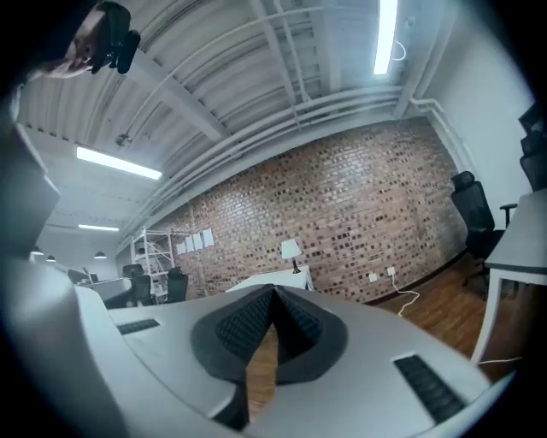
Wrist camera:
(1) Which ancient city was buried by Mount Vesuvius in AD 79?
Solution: Pompeii was buried when Mount Vesuvius erupted in AD 79.
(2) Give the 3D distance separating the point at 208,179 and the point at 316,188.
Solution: 1.81 m
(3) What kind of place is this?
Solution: It looks like an office with desks, chairs and exposed ceiling pipes.
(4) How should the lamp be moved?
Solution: Hold its base and keep it upright.
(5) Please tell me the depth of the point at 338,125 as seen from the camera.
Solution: 1.52 m
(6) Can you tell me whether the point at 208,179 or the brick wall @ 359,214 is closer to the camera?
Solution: the brick wall @ 359,214
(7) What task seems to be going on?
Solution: No clear task is visible, as the gripper doesn't appear to be holding anything.
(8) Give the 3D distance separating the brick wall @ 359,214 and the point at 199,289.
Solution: 2.82 m
